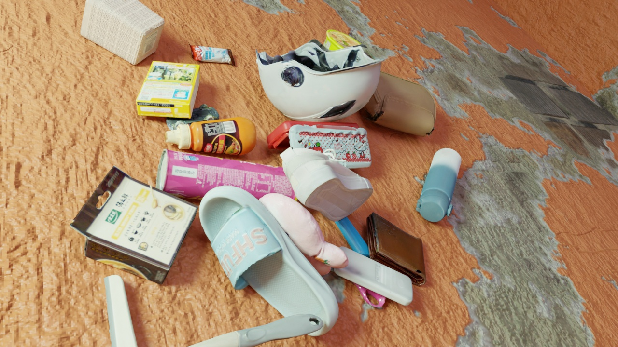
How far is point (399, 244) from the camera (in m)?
0.762
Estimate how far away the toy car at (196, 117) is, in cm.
76.9
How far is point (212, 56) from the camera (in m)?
0.925
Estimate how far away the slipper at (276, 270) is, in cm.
58.9
